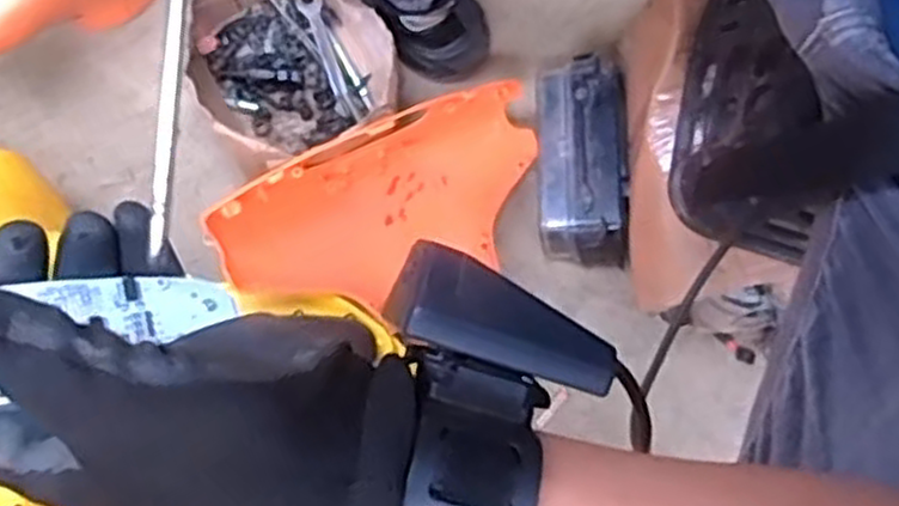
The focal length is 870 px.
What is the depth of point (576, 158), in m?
0.761
